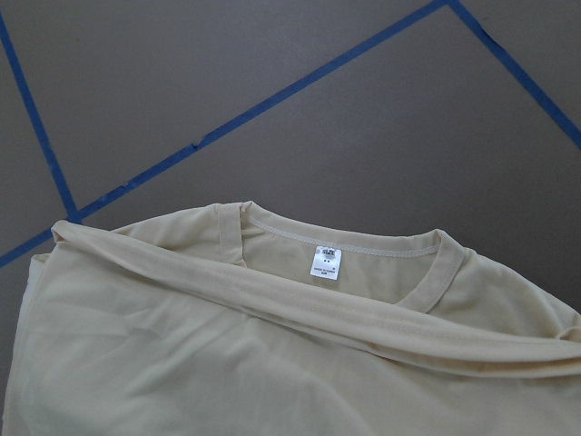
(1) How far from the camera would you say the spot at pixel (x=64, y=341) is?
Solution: 0.343 m.
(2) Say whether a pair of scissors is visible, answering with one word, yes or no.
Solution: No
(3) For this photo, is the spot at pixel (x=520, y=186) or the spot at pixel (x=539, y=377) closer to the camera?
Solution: The spot at pixel (x=539, y=377).
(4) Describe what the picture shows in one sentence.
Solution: A pale yellow shirt lies partly folded over on a dark surface marked with strips of blue tape.
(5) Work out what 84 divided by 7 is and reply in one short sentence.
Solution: 84 divided by 7 is 12.
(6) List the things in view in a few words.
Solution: Shirt, neck label, tape, flat surface
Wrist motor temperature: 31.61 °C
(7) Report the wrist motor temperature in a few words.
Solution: 31.61 °C
